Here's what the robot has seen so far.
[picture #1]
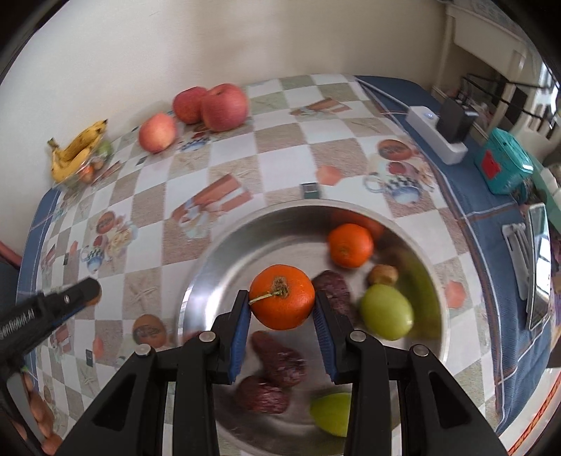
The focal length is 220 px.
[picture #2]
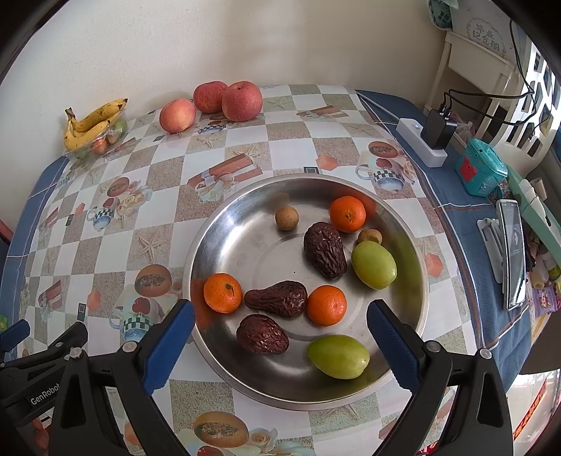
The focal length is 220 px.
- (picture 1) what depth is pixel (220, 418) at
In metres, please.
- 0.130 m
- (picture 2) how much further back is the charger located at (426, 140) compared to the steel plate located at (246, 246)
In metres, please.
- 0.055 m
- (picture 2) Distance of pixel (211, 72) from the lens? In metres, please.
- 0.382 m
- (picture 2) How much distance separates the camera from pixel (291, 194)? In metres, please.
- 0.248 m
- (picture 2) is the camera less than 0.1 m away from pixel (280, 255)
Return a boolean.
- False
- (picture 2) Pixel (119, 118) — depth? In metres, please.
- 0.353 m
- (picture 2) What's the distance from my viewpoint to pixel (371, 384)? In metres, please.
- 0.138 m
